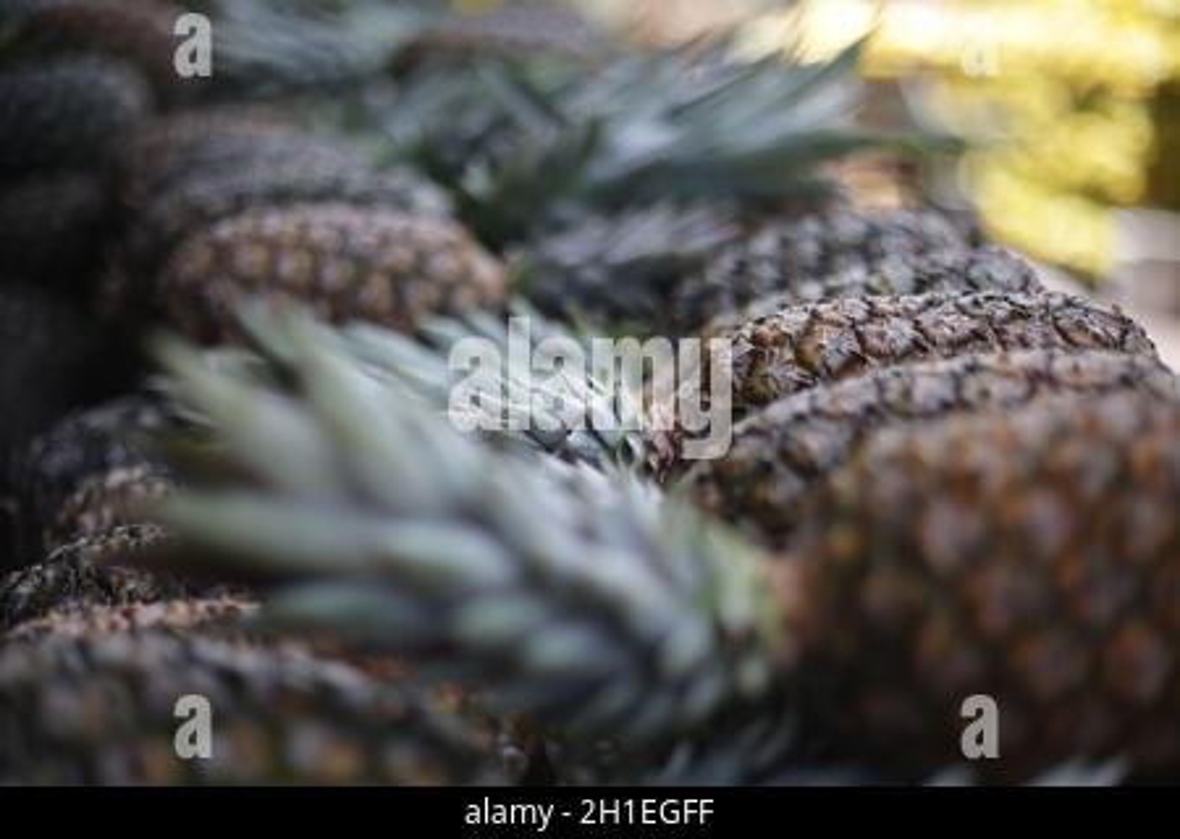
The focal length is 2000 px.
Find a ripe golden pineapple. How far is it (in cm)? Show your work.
Location: (911, 334)
Edge pixels: (732, 355), (1141, 329)
Size in the image = sqrt((1141 - 732)^2 + (355 - 329)^2) = 410 px
Actual size: about 16.0 cm
Depth = focal length * actual size / size in the image = 2000 * 16.0 / 410 = 78.0 cm
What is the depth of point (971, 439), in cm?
61.9
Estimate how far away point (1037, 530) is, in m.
0.606
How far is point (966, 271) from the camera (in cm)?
92.5
